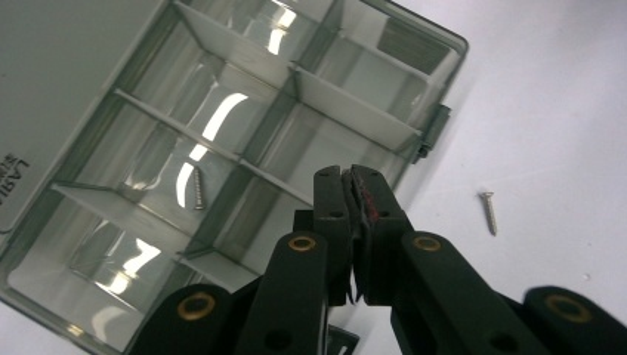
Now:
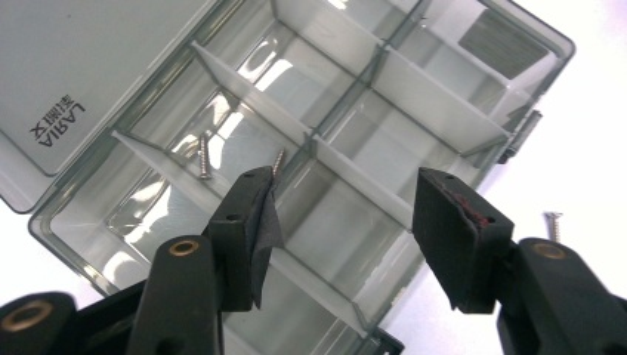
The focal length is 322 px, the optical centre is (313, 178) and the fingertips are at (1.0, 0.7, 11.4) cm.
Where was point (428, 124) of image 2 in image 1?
[357, 129]
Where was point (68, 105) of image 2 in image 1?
[12, 163]
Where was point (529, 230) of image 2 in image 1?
[467, 213]
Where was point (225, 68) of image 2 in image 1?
[152, 111]
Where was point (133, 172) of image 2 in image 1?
[89, 214]
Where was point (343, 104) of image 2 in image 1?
[268, 125]
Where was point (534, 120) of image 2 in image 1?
[445, 114]
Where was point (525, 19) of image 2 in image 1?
[423, 24]
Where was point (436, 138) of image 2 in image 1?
[368, 139]
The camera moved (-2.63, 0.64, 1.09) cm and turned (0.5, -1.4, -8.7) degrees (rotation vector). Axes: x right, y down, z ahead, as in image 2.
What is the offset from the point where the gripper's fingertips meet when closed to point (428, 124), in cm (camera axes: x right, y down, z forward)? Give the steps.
Same point in image 1: (357, 129)
Lens distortion: small
Without the rotation = (357, 129) rotated by (-0.5, 1.4, 8.7) degrees = (372, 140)
Disparity in x = 372 - 428 = -56 px
Pixels from centre = 372 - 313 = 59 px
Depth = (focal length * move right - pixels from centre * move ahead) / disparity = (322 * (-2.63) - 59 * 1.09) / (-56) = (-846.86 - 64.31) / (-56) = -911.17 / (-56) = 16.3 cm
Right of the camera = (x - centre x) * depth / focal length = (428 - 313) * 16.3 / 322 = 5.8 cm
Down from the camera = (y - centre y) * depth / focal length = (124 - 178) * 16.3 / 322 = -2.7 cm
From the fingertips = (right, down, depth) - fingertips = (5.8, -2.7, 16.3) - (1.0, 0.7, 11.4) = (4.8, -3.4, 4.9) cm
Would the fingertips close on that exact spot? no
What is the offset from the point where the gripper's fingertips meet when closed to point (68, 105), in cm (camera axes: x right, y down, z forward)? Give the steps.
Same point in image 1: (12, 163)
Lens distortion: small
Without the rotation = (12, 163) rotated by (-0.5, 1.4, 8.7) degrees = (32, 122)
Disparity in x = 32 - 68 = -36 px
Pixels from centre = 32 - 313 = -281 px
Depth = (focal length * move right - pixels from centre * move ahead) / disparity = (322 * (-2.63) - (-281) * 1.09) / (-36) = (-846.86 - (-306.29)) / (-36) = -540.57 / (-36) = 15.0 cm
Right of the camera: about -11.6 cm
Down from the camera: about -3.4 cm
From the fingertips = (right, down, depth) - fingertips = (-11.6, -3.4, 15.0) - (1.0, 0.7, 11.4) = (-12.6, -4.1, 3.6) cm
Would the fingertips close on that exact spot? no
